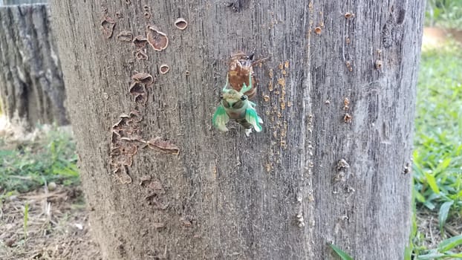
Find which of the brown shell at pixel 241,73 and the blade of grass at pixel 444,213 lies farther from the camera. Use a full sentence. When the brown shell at pixel 241,73 and the blade of grass at pixel 444,213 are compared by camera distance, the farther is the blade of grass.
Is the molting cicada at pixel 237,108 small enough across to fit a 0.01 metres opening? Nope.
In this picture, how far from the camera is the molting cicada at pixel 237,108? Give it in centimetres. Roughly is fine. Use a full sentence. The distance from the camera to the molting cicada at pixel 237,108 is 39 centimetres.
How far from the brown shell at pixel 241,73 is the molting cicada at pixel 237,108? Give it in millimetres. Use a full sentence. A straight line from the molting cicada at pixel 237,108 to the brown shell at pixel 241,73 would be 22 millimetres long.
